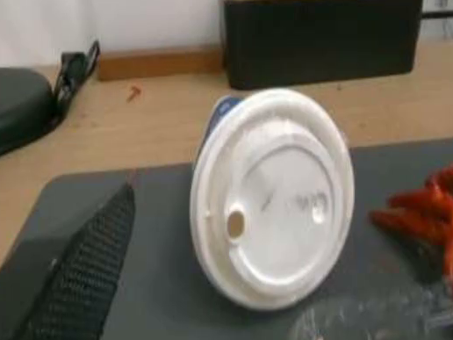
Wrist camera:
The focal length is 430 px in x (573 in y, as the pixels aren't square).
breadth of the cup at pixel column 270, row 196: 3.4 in.
